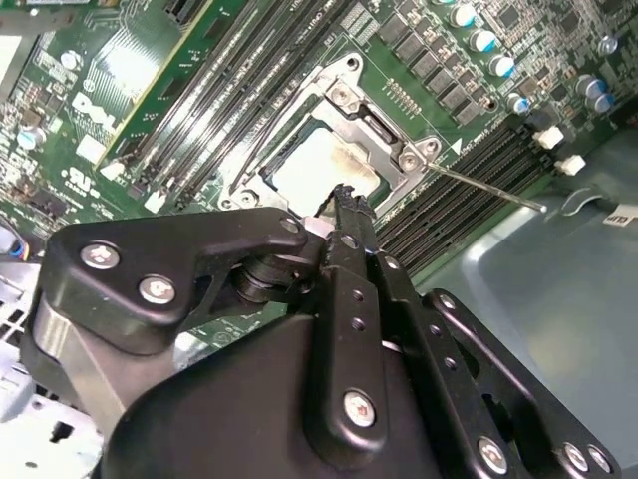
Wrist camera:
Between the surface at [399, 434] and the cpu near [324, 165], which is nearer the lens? the surface at [399, 434]
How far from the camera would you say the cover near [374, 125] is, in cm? 18.5 centimetres
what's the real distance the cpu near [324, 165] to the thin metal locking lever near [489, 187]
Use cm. 8.6 centimetres
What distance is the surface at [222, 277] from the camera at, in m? 0.097 metres
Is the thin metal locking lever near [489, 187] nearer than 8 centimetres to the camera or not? no
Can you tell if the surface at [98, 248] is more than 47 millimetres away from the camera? yes
